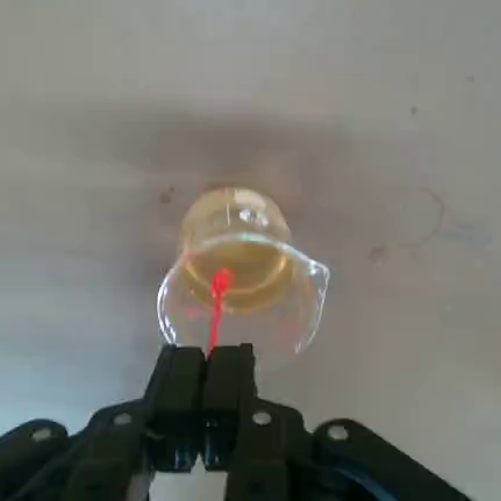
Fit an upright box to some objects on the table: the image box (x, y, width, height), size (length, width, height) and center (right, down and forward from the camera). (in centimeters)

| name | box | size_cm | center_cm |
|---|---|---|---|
| clear glass beaker | [157, 187, 173, 180] | [7.7, 7.5, 9.4] | [-0.7, 0.8, 25.8] |

